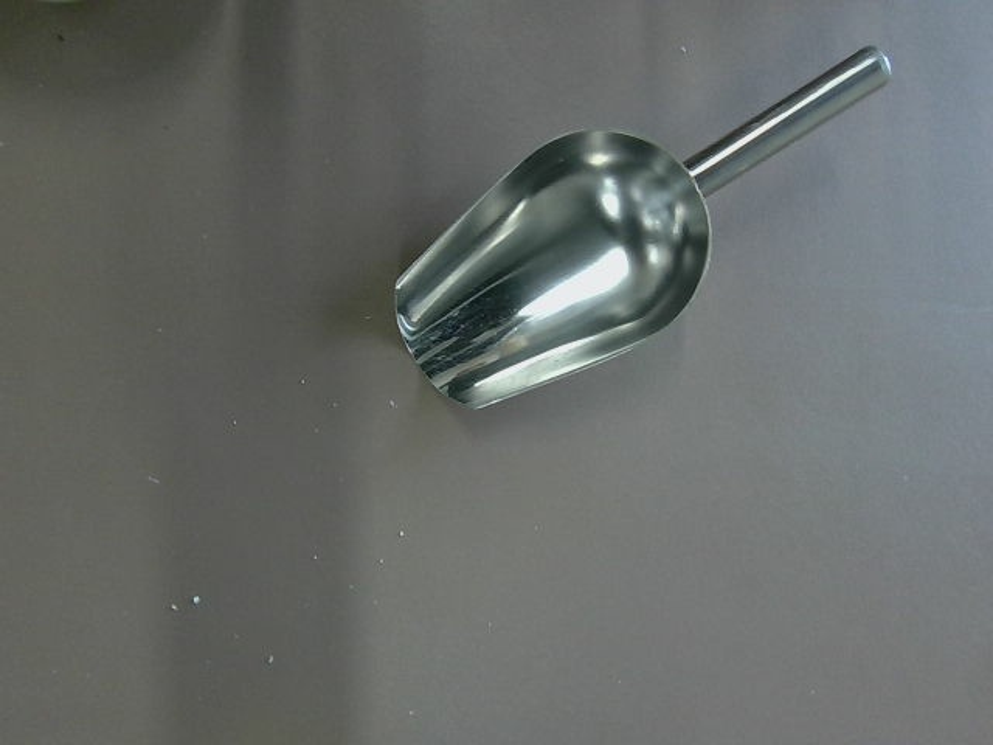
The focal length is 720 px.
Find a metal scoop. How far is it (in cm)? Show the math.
Pixel: (581, 255)
Opposite edges: (587, 131), (702, 273)
Apparent size = √((702 − 587)² + (273 − 131)²) = 183 px
True size ≈ 8.1 cm
Distance = focal length × true size ÷ apparent size = 720 × 8.1 ÷ 183 = 31.9 cm
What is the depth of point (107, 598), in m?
0.343
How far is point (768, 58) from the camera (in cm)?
35.7
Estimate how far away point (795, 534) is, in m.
0.358
